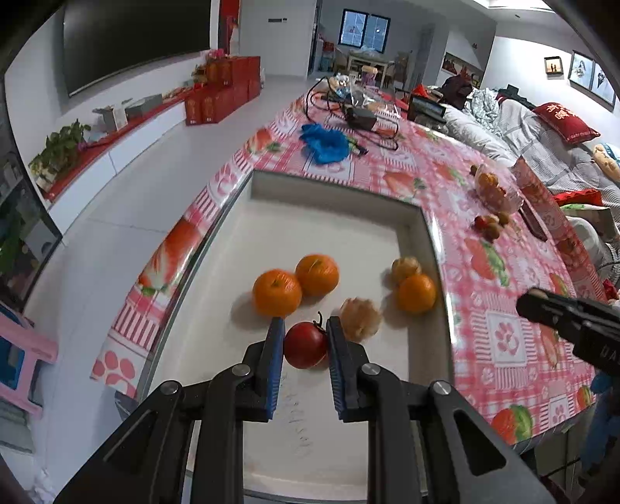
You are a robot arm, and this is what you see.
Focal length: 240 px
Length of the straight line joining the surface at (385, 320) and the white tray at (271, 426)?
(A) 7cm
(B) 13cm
(B)
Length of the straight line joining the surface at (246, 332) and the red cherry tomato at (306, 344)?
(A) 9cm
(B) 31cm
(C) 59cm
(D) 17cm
(A)
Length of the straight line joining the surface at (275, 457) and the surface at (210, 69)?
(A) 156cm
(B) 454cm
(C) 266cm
(C)
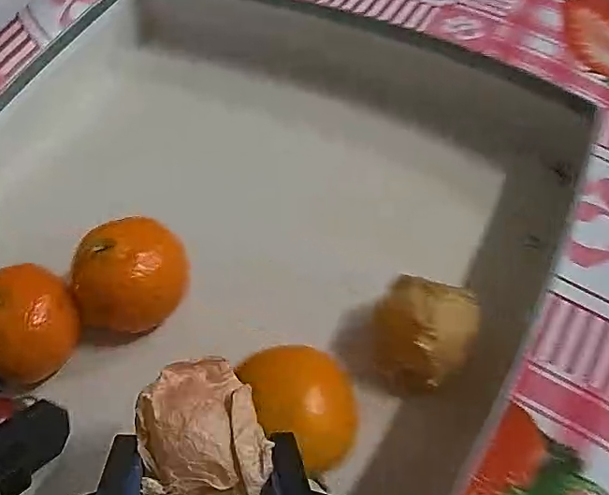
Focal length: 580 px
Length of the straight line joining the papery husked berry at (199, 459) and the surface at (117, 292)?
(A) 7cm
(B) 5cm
(A)
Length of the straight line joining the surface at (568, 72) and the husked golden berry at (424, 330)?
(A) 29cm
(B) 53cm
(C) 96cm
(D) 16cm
(D)
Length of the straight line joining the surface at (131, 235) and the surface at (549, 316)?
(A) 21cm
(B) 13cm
(B)
